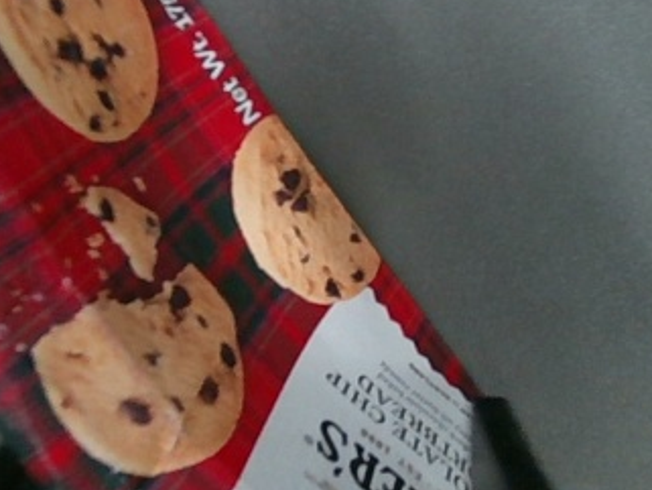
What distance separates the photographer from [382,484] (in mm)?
162

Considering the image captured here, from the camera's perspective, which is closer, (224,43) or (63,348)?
(63,348)

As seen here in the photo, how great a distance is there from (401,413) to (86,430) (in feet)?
0.264

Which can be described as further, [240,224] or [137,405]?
[240,224]

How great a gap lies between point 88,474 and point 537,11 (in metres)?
0.136

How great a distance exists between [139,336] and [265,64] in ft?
0.296

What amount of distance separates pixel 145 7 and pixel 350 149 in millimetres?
61

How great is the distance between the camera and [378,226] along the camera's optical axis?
0.204m

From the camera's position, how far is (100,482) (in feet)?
0.397

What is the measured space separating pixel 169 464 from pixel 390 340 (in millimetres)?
78

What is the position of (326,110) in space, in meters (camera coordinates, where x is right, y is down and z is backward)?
(0.000, -0.034, -0.195)

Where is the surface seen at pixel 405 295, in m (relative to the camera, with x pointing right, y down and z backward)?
(0.021, 0.013, -0.208)

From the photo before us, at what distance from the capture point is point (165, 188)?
14.9 centimetres

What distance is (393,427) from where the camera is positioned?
0.573 ft

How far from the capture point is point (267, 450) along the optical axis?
0.140m

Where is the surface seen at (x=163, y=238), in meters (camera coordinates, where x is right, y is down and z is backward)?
(-0.029, -0.001, -0.142)

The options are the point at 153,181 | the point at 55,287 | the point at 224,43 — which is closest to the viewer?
the point at 55,287

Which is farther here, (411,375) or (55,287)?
(411,375)

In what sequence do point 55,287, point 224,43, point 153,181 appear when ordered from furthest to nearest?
point 224,43, point 153,181, point 55,287

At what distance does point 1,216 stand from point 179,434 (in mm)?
43

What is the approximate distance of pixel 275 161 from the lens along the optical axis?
0.185 meters

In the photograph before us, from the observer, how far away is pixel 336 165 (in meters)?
0.200

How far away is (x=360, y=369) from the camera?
0.577 feet
